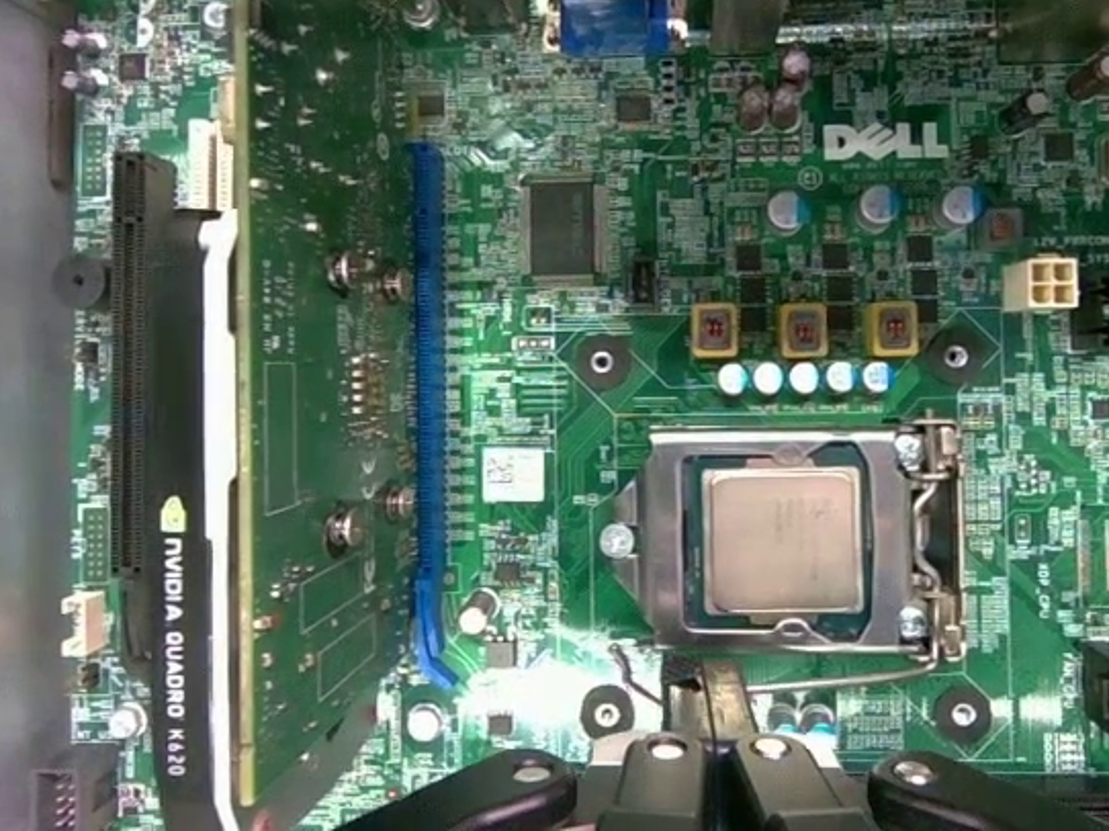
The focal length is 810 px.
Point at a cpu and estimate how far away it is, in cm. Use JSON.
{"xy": [782, 539], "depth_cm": 16.6}
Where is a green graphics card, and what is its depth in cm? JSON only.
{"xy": [318, 361], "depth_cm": 12.3}
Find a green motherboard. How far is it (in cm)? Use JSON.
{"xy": [1011, 463], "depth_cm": 17.1}
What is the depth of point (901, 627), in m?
0.168
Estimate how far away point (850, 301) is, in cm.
17.3
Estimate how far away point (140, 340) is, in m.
0.169
